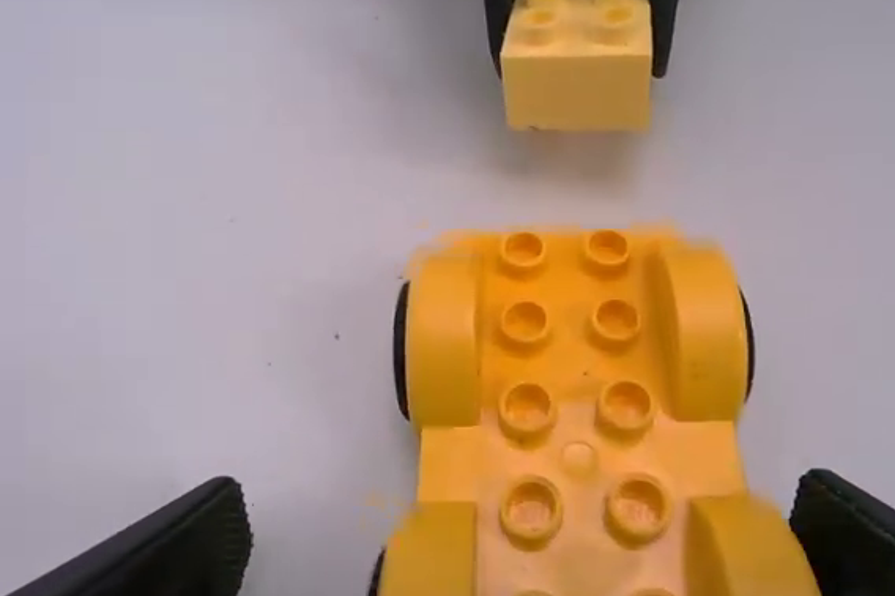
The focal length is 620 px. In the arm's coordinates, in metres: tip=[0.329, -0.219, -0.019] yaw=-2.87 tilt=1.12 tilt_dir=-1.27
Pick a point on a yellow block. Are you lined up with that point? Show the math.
Yellow block: at (575, 51)
Spot straight below the gripper: (520, 508)
Error right in the picture ≈ 0.014 m
Error up in the picture ≈ 0.088 m
Picture right, in the arm's axes = (cos(yaw), sin(yaw)) = (cos(-2.87), sin(-2.87)) = (-0.963, -0.268)
Picture up, in the arm's axes = (-sin(yaw), cos(yaw)) = (0.268, -0.963)
Move = error right × picture right + error up × picture up = 0.014 × (-0.963, -0.268) + 0.088 × (0.268, -0.963) = (0.010, -0.088) m
Target = tip + move = (0.329, -0.219) + (0.010, -0.088) = (0.339, -0.307) m
Length of the move = √(0.010² + (-0.088)²) = 0.089 m
Lined up (within 0.02 m)? 0.089 ≥ 0.02, so no
